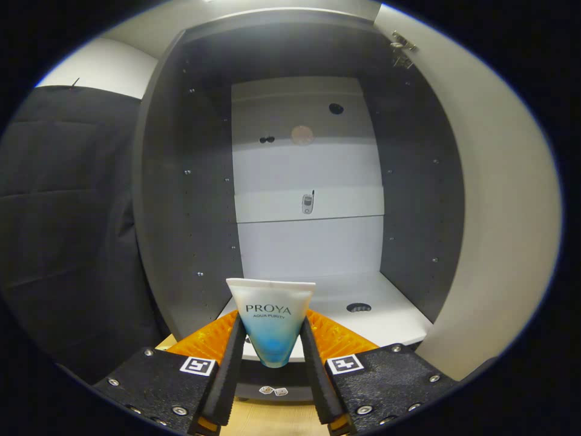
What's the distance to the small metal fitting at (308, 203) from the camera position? approximately 56.9 cm
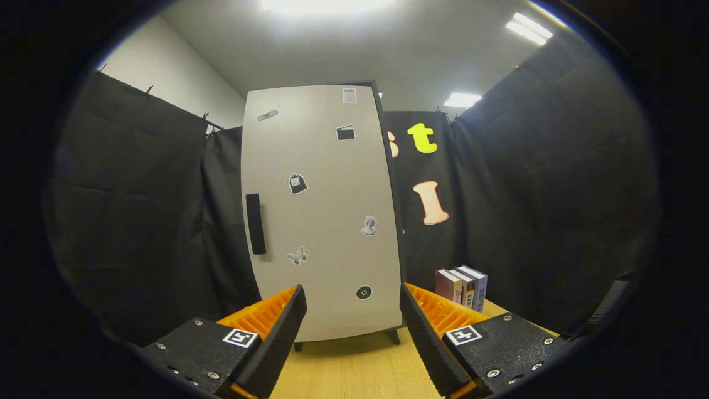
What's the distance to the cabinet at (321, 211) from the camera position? approximately 34.9 cm
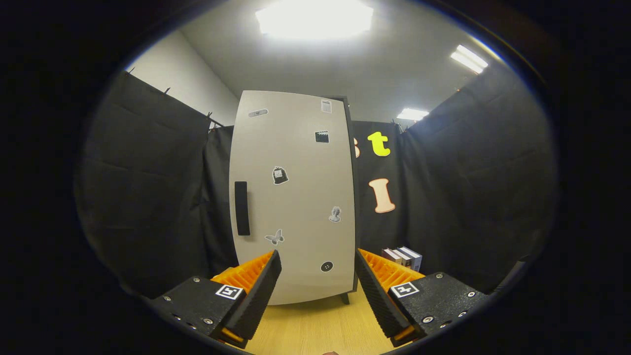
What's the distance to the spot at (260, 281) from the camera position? approximately 8.2 cm
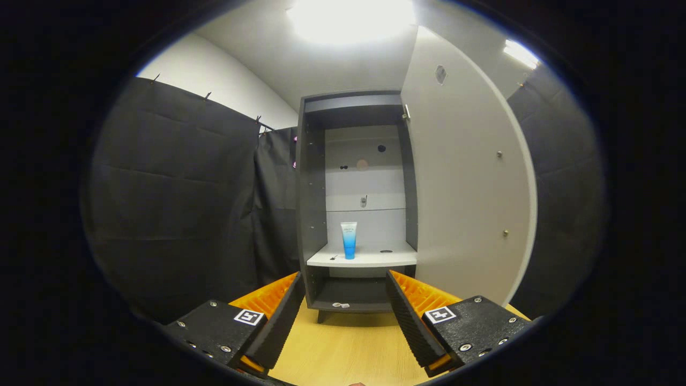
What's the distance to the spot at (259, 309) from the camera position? approximately 7.3 cm
